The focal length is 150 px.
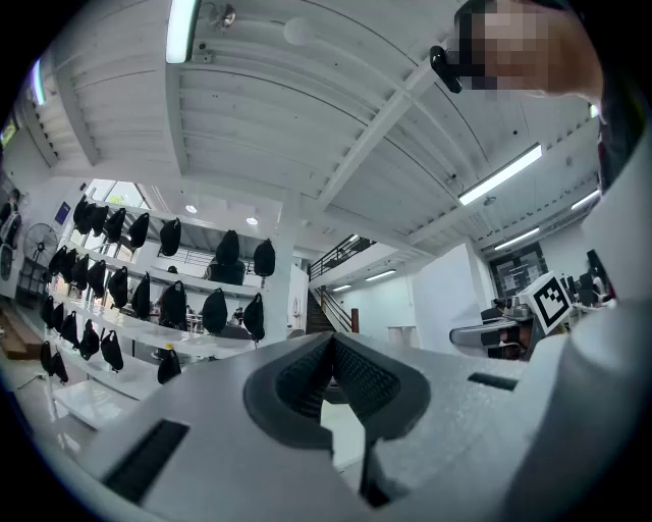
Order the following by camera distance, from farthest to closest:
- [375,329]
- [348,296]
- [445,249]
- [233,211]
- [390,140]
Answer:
[348,296] > [375,329] > [445,249] > [233,211] > [390,140]

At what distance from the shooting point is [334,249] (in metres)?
5.426

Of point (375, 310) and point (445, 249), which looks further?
point (375, 310)

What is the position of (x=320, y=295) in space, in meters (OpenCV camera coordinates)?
(-0.265, 1.364, 5.478)

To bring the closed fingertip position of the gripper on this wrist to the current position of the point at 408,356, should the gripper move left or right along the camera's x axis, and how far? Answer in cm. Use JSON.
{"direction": "right", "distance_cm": 3.0}

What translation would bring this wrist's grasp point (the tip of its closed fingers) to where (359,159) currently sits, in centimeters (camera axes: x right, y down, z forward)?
(30.3, -102.9, 124.5)

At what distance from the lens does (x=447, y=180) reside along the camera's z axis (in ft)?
5.348

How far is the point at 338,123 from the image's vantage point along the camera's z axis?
3.789 ft

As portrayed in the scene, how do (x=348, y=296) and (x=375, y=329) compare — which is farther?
(x=348, y=296)

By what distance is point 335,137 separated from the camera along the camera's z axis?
1283mm

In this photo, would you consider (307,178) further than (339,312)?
No

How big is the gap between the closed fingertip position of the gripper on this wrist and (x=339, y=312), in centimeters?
514.5

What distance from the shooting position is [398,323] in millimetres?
3970

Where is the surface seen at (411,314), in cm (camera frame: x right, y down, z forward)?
(226.9, 154.9, 374.0)

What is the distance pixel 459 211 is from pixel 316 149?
2434 millimetres

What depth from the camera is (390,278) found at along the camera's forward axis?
4.508 m

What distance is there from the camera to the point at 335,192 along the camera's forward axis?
1797mm

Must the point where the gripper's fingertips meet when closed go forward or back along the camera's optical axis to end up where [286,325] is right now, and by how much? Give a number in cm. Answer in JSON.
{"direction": "forward", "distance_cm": 124.9}

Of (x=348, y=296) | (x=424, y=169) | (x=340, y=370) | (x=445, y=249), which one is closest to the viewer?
(x=340, y=370)

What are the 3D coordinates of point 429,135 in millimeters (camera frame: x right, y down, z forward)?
(1033, -1249, 1137)

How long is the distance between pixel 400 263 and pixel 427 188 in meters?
2.872

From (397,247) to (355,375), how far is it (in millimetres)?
3196

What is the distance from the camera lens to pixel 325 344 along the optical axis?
0.311 ft

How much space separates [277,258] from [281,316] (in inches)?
23.10

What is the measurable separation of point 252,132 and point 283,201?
864mm

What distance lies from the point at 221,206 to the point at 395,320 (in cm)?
523.1

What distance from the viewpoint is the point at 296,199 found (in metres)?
1.928
